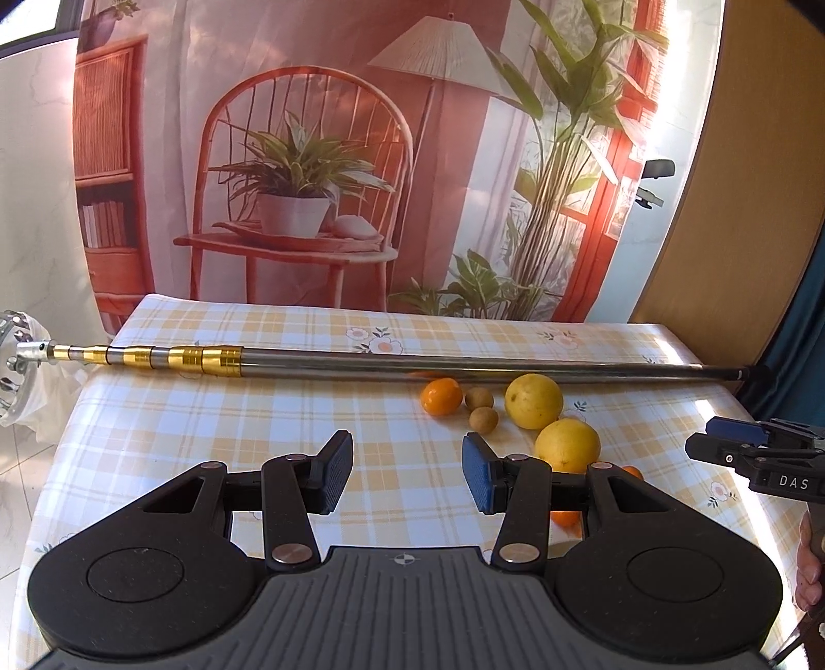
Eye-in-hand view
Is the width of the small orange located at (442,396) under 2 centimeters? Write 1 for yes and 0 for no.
0
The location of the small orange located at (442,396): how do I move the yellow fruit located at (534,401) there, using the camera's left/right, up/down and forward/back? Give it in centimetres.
Left by 8.5 centimeters; up by 0.5 centimeters; forward by 1.2 centimeters
